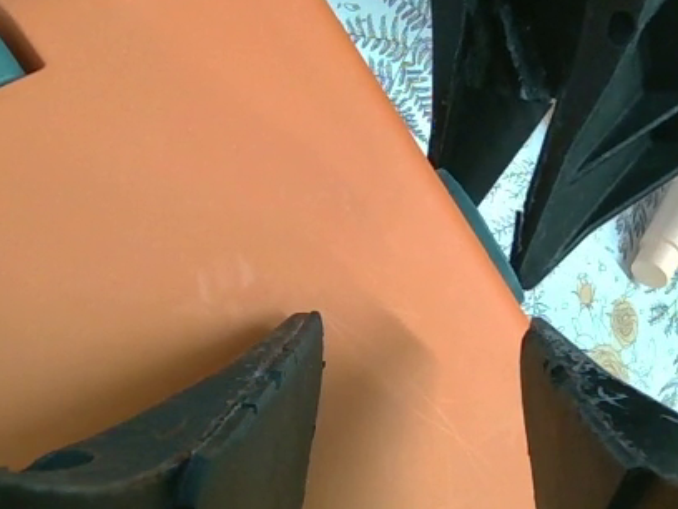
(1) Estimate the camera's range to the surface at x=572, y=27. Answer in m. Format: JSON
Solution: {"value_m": 0.221}
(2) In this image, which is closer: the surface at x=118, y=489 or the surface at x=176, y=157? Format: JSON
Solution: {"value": "surface at x=118, y=489"}
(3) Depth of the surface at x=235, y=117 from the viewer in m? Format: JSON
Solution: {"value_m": 0.154}
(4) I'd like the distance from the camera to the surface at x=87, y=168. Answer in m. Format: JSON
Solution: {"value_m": 0.137}
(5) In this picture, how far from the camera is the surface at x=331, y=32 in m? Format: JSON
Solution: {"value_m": 0.171}
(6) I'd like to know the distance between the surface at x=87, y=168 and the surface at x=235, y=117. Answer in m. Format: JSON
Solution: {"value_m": 0.032}
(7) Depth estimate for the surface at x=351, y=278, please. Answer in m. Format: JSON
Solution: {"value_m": 0.162}
